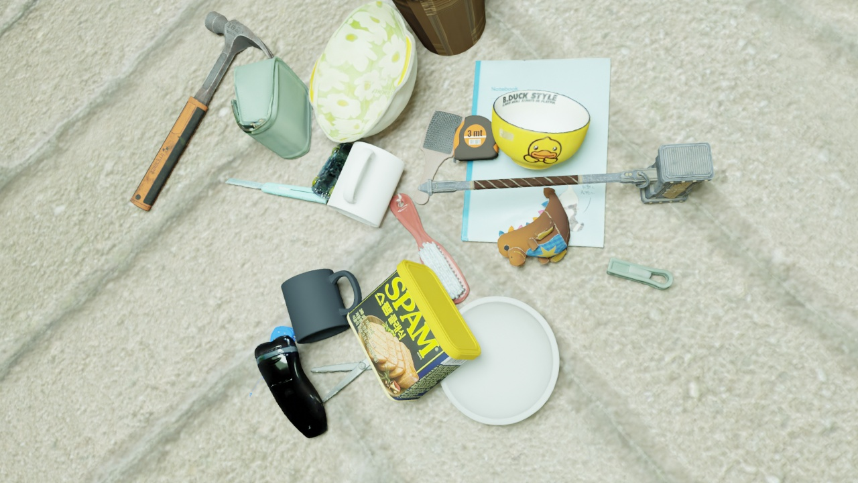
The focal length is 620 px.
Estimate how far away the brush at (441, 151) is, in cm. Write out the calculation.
Opposite edges: (449, 112), (423, 205)
Actual size across the line of sight ≈ 12.9 cm
Apparent size = sqrt((449 - 423)^2 + (205 - 112)^2) = 97 px
Depth = focal length * actual size / apparent size = 620 * 12.9 / 97 = 82.5 cm
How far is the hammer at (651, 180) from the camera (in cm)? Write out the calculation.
Opposite edges: (419, 190), (713, 167)
Actual size across the line of sight ≈ 34.5 cm
Apparent size = sqrt((713 - 419)^2 + (190 - 167)^2) = 295 px
Depth = focal length * actual size / apparent size = 620 * 34.5 / 295 = 72.5 cm
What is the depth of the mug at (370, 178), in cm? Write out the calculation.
Opposite edges: (382, 148), (351, 218)
Actual size across the line of sight ≈ 9.8 cm
Apparent size = sqrt((382 - 351)^2 + (218 - 148)^2) = 77 px
Depth = focal length * actual size / apparent size = 620 * 9.8 / 77 = 78.9 cm
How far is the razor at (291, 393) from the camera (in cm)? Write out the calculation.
Opposite edges: (271, 341), (314, 437)
Actual size across the line of sight ≈ 13.4 cm
Apparent size = sqrt((314 - 271)^2 + (437 - 341)^2) = 105 px
Depth = focal length * actual size / apparent size = 620 * 13.4 / 105 = 79.1 cm
